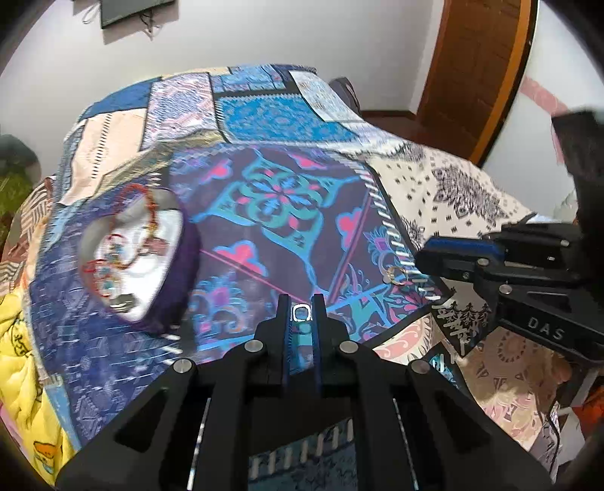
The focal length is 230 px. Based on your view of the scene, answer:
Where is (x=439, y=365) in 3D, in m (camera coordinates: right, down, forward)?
(0.103, 0.093, 0.136)

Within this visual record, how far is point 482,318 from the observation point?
13.6 cm

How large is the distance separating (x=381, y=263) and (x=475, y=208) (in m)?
0.122

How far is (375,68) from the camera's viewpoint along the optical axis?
4.324ft

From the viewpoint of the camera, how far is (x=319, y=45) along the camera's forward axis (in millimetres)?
1055

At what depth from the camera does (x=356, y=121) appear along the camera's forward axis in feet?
1.635

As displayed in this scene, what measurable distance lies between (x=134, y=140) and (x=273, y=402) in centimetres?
51.6

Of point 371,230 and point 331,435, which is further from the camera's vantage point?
point 371,230

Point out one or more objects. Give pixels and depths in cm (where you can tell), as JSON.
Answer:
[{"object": "purple tin", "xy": [170, 287], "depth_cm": 12.2}, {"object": "small silver ring", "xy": [302, 312]}]

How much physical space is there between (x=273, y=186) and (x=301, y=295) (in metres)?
0.098

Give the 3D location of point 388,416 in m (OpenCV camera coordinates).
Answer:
(0.023, 0.047, 0.046)

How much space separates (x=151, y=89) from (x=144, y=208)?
0.557 metres

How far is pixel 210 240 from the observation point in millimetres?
168

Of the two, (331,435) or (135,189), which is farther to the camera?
(135,189)

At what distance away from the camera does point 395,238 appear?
206 millimetres

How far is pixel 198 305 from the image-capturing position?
0.476ft

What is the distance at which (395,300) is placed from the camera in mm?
171

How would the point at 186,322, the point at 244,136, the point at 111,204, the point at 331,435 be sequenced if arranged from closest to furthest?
the point at 331,435 → the point at 186,322 → the point at 111,204 → the point at 244,136
